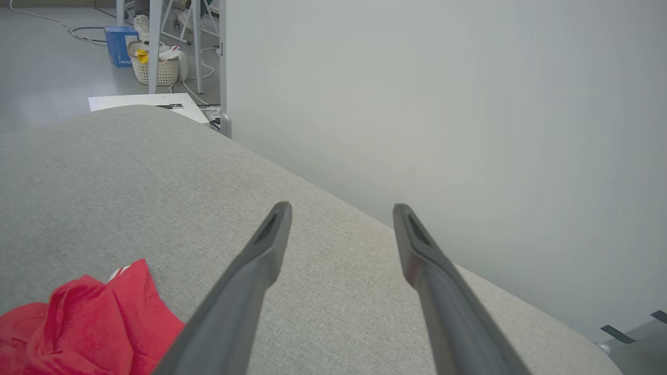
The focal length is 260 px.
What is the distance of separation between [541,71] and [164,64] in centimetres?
142.8

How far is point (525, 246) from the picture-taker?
1.592 feet

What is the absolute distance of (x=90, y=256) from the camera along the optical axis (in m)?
0.27

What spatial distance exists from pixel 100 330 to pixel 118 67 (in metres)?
1.67

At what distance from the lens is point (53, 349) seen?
0.578 ft

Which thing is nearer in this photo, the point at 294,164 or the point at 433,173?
the point at 433,173

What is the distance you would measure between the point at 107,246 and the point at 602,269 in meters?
0.75

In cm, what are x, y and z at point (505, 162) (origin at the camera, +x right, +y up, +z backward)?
(30.2, 4.1, -43.9)

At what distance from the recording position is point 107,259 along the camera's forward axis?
0.883ft

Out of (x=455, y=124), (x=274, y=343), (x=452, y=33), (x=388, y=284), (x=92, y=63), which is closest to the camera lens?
(x=274, y=343)

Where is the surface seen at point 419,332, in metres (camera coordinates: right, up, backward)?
(0.103, -0.171, -0.296)

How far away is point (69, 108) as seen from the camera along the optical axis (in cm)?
99.1

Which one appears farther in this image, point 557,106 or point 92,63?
point 92,63

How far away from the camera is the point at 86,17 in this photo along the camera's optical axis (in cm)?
176.1

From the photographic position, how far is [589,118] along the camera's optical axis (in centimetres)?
35.5

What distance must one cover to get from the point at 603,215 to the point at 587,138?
0.14 m

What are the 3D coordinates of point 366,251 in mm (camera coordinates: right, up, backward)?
(49, -94, -366)

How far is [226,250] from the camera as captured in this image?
30.9cm

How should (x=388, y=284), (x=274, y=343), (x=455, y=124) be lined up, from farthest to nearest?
1. (x=455, y=124)
2. (x=388, y=284)
3. (x=274, y=343)

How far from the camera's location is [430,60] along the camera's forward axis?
1.415 feet

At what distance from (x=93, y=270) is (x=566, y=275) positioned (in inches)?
28.69

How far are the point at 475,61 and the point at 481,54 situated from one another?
0.040ft

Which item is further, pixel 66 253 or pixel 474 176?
pixel 474 176
